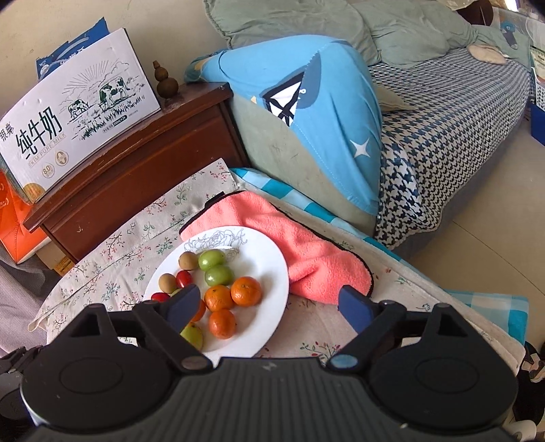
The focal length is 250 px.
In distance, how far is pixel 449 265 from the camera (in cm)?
54.5

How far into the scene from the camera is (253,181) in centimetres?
48.1

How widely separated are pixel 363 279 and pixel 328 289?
0.123 feet

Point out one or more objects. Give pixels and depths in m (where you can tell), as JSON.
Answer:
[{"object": "plate", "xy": [273, 272], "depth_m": 0.283}, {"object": "green fruit", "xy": [192, 335], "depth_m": 0.244}, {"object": "orange", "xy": [199, 311]}]

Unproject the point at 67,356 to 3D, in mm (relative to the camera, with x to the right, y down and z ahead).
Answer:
(-54, 34, 45)

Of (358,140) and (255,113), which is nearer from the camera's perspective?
(358,140)

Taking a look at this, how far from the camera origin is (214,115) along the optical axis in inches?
18.02

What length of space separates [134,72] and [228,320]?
1.531 feet

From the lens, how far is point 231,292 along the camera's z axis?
0.265 m

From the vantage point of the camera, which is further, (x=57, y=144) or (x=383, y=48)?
(x=383, y=48)

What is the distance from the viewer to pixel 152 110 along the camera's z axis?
0.428 metres

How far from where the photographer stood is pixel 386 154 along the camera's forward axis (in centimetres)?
30.6

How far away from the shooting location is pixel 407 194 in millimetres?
344

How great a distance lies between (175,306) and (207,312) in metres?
0.186

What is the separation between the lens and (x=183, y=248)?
1.172 feet

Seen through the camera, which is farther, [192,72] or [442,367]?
[192,72]

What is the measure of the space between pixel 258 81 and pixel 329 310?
1.023 feet

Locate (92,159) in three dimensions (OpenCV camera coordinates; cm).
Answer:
(-32.4, -12.7, 37.2)
